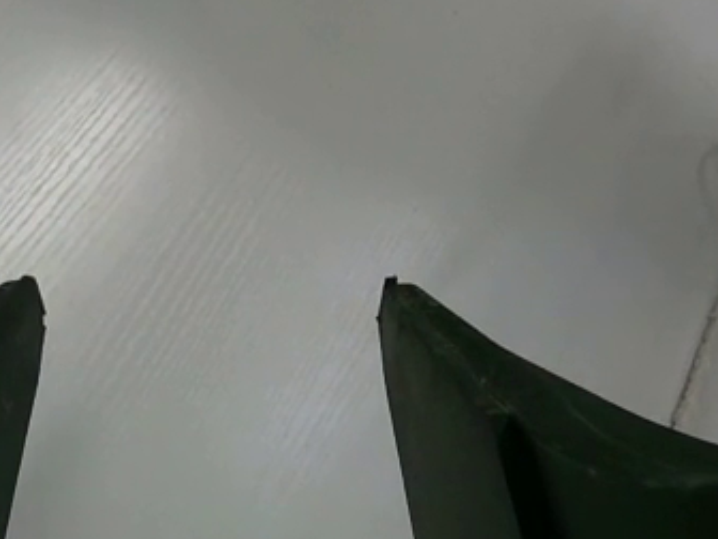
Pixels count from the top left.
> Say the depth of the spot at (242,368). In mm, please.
374mm
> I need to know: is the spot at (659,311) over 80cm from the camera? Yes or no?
No
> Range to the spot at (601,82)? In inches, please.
20.2in
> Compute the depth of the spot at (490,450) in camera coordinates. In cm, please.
8.9cm
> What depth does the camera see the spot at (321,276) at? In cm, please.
40.0cm
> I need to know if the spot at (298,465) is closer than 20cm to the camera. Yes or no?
No
